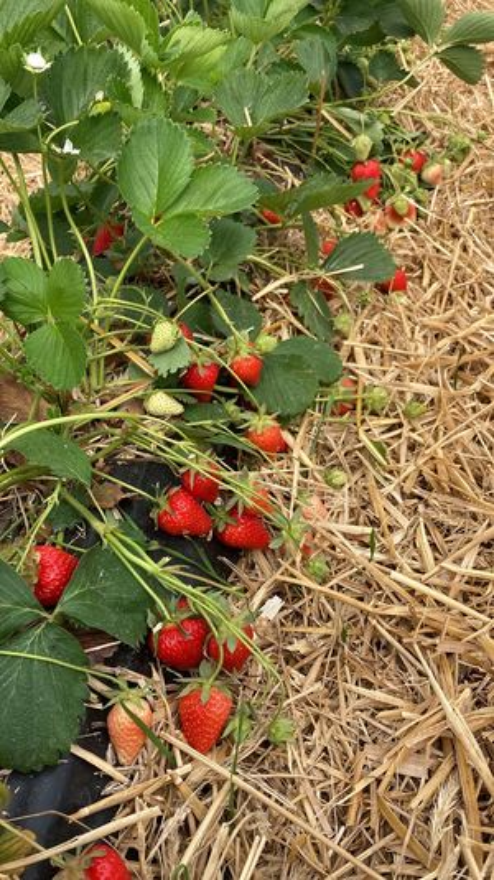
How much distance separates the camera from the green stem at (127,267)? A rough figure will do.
106 cm

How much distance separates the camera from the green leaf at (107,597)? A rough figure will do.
90 cm

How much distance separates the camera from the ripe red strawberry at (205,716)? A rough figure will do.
91 cm

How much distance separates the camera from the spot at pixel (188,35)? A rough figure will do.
104 cm

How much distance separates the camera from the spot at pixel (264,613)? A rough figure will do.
102 cm

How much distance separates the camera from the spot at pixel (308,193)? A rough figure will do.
113 cm

